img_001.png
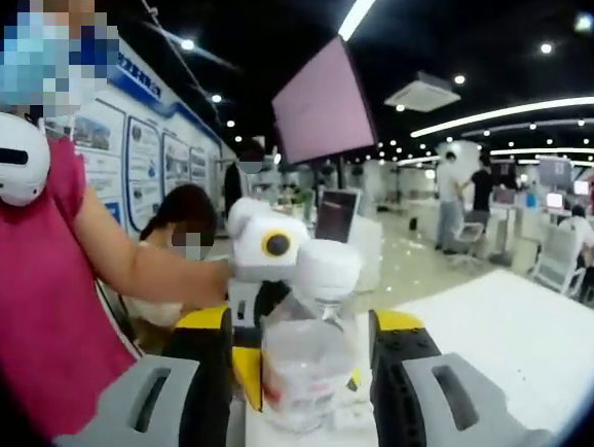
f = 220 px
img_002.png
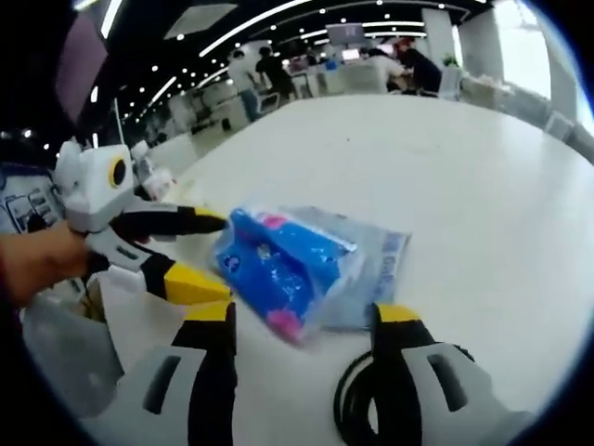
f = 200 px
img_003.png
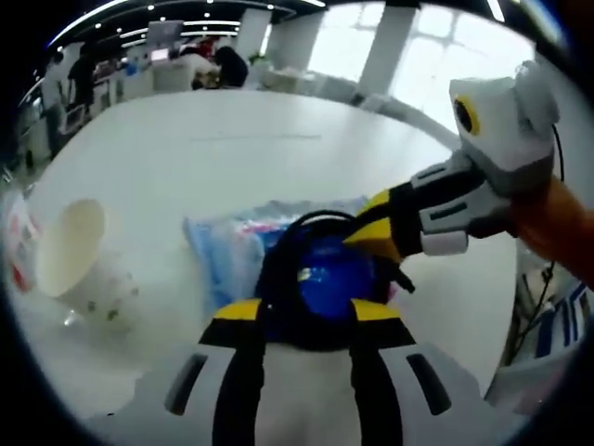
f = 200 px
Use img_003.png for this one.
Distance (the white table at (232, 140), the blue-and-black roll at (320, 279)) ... 31 cm
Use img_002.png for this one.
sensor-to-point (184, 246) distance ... 28 cm
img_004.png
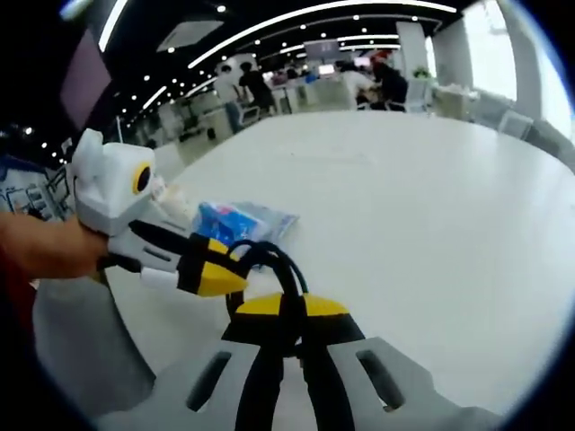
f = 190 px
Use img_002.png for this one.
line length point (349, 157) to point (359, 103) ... 50 cm
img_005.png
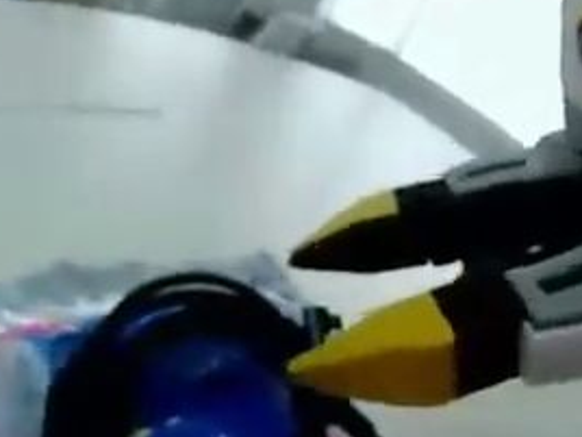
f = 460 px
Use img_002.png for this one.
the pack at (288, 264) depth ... 17 cm
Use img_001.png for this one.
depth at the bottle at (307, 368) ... 10 cm
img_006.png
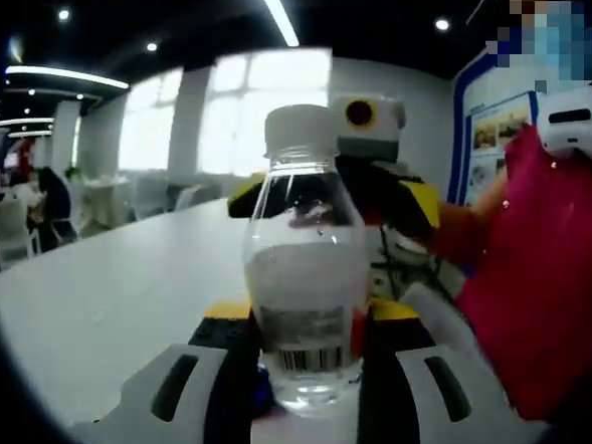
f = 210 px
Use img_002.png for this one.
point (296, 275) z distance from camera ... 16 cm
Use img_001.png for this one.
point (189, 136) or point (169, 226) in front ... point (169, 226)
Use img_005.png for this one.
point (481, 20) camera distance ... 220 cm
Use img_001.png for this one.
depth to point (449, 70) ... 193 cm
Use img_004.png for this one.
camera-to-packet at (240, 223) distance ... 29 cm
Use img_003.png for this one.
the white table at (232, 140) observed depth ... 33 cm
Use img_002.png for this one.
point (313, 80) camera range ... 306 cm
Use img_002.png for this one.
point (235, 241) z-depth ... 21 cm
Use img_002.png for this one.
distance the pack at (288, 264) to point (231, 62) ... 376 cm
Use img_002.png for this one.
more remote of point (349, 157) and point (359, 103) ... point (359, 103)
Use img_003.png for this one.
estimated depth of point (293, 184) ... 27 cm
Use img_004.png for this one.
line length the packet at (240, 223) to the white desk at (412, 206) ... 29 cm
